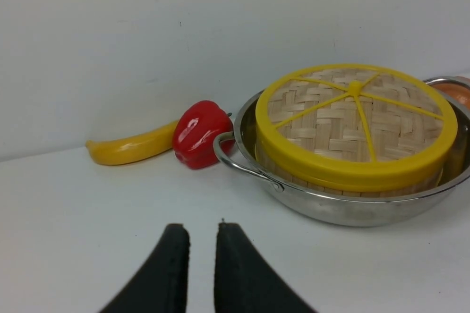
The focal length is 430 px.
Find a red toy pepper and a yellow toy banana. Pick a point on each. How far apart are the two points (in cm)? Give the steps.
Red toy pepper: pixel (205, 122), depth ≈ 56.8 cm
Yellow toy banana: pixel (132, 149), depth ≈ 60.3 cm
Difference in the image plane ≈ 10.9 cm
Depth difference = 60.3 - 56.8 = 3.5 cm
Distance = √(difference in the image plane² + depth difference²) = √(10.9² + 3.5²) = 11.4 cm
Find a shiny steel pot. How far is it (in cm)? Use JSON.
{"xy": [358, 212], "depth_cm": 42.7}
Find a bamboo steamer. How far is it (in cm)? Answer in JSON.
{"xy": [356, 123], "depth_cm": 46.2}
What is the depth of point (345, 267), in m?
0.437
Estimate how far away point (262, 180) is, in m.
0.463
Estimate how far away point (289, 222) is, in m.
0.495
